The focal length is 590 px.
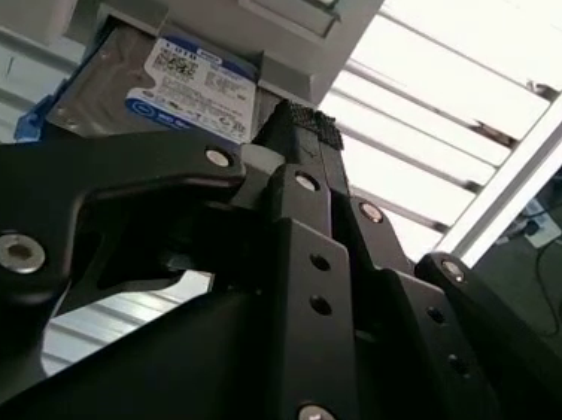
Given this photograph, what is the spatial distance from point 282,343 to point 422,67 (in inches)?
12.77

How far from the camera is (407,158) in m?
0.407

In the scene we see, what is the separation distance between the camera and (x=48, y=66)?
36.9cm

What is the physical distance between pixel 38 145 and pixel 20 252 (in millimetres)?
25

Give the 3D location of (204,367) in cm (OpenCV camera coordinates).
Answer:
(-1.0, 2.0, 7.5)

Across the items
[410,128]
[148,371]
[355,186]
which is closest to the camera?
[148,371]

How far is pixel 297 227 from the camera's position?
10.0 cm

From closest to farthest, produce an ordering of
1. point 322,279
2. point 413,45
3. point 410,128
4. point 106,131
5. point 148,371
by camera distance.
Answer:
point 148,371 < point 322,279 < point 106,131 < point 413,45 < point 410,128

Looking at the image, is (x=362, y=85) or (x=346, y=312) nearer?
(x=346, y=312)

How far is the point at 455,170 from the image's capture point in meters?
0.411

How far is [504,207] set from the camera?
0.428 meters

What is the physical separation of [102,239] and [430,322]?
2.12 inches

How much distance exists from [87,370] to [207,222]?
0.045 m

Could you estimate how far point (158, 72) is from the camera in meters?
0.287

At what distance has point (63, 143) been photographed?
0.308 ft

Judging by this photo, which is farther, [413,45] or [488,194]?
[488,194]

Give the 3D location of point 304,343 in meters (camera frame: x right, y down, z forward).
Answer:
(0.003, 0.017, 0.076)

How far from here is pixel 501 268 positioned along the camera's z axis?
5.099 ft

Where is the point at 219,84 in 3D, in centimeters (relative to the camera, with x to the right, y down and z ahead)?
(-3.2, -6.7, 31.0)

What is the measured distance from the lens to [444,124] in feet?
1.282

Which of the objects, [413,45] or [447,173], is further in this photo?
[447,173]

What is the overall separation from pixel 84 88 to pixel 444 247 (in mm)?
301

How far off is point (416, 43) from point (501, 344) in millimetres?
287
